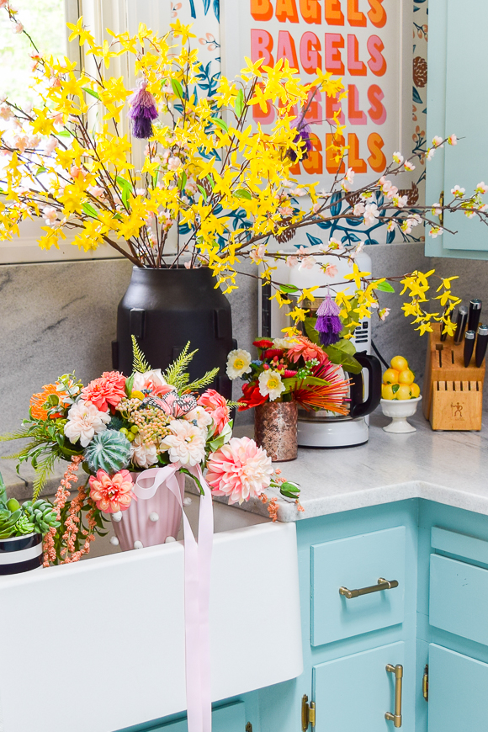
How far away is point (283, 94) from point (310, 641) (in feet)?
3.14

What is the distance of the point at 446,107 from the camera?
2459 millimetres

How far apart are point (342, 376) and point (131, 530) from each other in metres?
0.66

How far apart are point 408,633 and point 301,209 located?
949mm

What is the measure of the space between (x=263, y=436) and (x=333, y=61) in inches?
38.6

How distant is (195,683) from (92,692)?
6.9 inches

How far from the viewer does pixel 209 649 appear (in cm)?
182

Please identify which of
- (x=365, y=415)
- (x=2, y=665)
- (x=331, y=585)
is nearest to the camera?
(x=2, y=665)

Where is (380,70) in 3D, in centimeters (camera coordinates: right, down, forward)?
(32, -69, 283)

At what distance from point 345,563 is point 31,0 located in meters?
1.32

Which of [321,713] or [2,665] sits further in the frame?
[321,713]

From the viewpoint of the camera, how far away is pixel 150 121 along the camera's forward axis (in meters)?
2.08

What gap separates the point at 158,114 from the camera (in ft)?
6.93

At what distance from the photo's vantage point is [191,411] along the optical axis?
184 centimetres

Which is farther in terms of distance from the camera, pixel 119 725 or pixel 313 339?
pixel 313 339

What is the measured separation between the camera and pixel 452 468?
2.18 meters

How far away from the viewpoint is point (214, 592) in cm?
183

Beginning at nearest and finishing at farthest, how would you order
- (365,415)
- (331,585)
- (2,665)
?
(2,665) < (331,585) < (365,415)

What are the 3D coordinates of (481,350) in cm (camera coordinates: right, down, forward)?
(50, -3, 248)

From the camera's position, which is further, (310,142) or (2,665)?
(310,142)

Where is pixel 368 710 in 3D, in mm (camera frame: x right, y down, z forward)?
(228, 628, 2102)

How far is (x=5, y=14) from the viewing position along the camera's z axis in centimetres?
240

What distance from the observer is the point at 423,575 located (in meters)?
2.15
